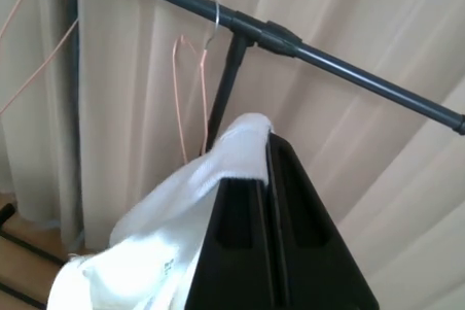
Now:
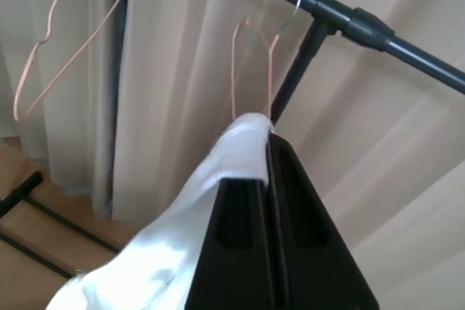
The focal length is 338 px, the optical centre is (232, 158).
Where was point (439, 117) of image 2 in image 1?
[374, 118]
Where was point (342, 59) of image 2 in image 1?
[285, 72]
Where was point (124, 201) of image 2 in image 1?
[97, 226]
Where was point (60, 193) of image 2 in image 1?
[32, 223]
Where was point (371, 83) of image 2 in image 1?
[311, 92]
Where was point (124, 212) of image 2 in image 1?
[98, 240]
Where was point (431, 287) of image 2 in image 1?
[396, 282]
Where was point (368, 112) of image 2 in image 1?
[312, 118]
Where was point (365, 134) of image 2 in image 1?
[312, 139]
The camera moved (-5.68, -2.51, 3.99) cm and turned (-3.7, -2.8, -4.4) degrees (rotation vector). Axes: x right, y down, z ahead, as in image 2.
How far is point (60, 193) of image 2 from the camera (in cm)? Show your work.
Same point in image 1: (32, 223)
Lens distortion: small
With the camera's turn undone = (32, 223) rotated by (3.7, 2.8, 4.4) degrees = (52, 185)
Shift in x = 52 - 60 = -8 px, too small to triangulate
Estimated depth ≈ 140.2 cm
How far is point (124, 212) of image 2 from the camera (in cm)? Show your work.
Same point in image 1: (98, 240)
Lens distortion: small
With the camera's turn undone = (98, 240) rotated by (3.7, 2.8, 4.4) degrees = (113, 206)
Shift in x = 113 - 124 = -11 px
Pixels from centre = 113 - 232 = -119 px
Depth = (focal length · move right - pixels from centre · move ahead) / shift = (338 · (-5.68) - (-119) · 3.99) / (-11) = (-1919.84 - (-474.81)) / (-11) = -1445.03 / (-11) = 131.4 cm
